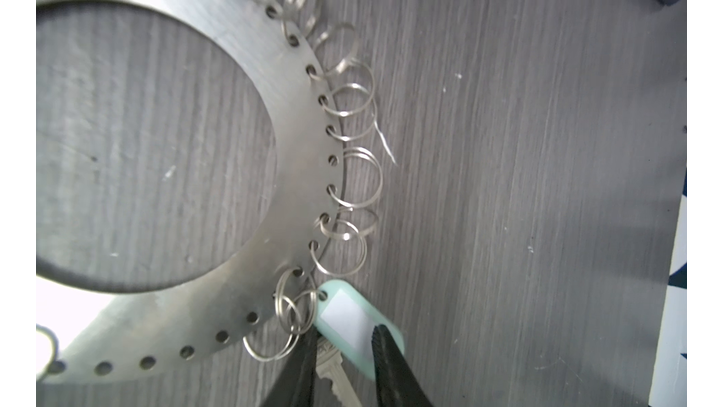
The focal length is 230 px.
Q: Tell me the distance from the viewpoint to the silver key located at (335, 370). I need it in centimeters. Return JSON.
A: {"answer_cm": 10.5}
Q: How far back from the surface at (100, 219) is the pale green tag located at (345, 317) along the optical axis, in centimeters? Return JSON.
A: {"answer_cm": 2.8}
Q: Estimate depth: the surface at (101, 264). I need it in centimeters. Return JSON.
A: {"answer_cm": 7.4}
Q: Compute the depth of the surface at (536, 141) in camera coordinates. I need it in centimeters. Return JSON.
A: {"answer_cm": 14.6}
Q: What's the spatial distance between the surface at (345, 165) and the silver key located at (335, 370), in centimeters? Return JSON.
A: {"answer_cm": 8.8}
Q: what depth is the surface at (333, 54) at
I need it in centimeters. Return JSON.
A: {"answer_cm": 9.7}
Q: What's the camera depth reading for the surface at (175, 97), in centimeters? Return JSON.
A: {"answer_cm": 7.9}
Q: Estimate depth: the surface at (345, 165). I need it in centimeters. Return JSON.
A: {"answer_cm": 10.1}
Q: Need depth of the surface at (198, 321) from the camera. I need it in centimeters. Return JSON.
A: {"answer_cm": 8.4}
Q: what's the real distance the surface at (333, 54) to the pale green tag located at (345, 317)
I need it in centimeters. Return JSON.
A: {"answer_cm": 10.7}
